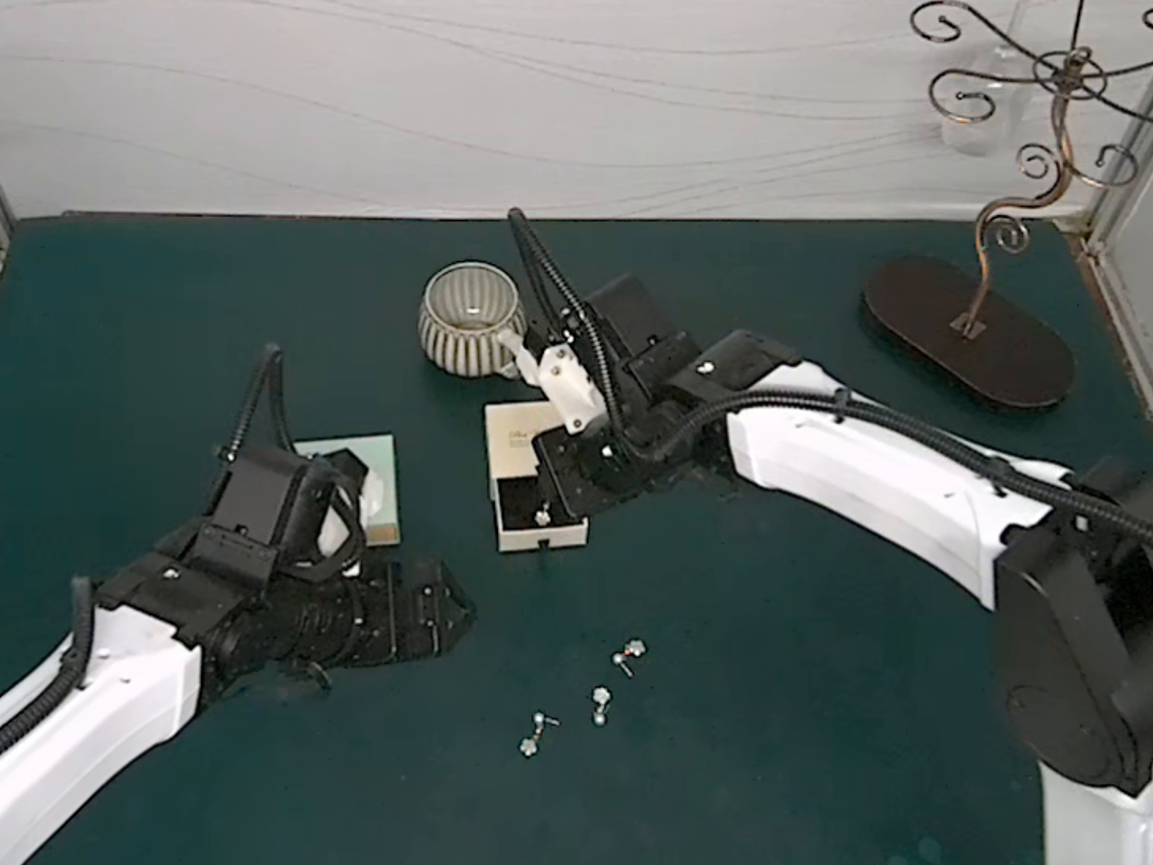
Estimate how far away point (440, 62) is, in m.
1.166
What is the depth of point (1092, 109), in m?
0.902
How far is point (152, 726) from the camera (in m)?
0.563
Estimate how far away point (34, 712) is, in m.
0.514
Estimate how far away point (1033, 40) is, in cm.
95.4
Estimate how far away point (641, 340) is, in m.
0.734
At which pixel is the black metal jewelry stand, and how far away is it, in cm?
(1006, 356), 112.6 cm
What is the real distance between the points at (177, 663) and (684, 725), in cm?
46.3
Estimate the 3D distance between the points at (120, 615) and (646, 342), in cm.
34.8
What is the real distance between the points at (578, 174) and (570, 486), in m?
0.479
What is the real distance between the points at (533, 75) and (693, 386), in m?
0.595
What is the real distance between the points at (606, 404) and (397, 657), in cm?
20.9
